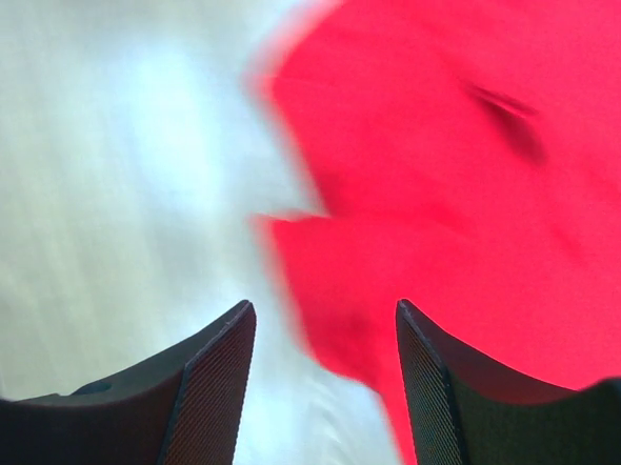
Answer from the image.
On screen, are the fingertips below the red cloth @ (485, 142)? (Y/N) Y.
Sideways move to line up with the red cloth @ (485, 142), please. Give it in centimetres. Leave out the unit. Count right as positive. 9.4
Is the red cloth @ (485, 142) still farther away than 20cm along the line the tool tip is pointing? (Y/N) N.
